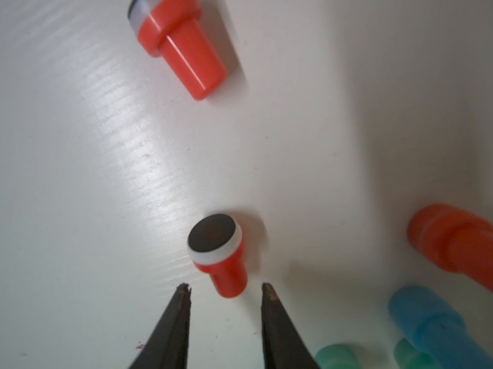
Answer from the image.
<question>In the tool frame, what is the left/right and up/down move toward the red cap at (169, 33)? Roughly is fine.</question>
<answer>2 centimeters left, 10 centimeters up</answer>
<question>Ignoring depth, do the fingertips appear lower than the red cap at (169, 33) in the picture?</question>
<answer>Yes</answer>
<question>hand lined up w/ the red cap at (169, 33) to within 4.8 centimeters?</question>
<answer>No</answer>
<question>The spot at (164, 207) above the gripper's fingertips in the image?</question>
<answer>Yes</answer>
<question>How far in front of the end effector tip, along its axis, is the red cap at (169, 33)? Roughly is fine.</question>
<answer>3 centimeters</answer>
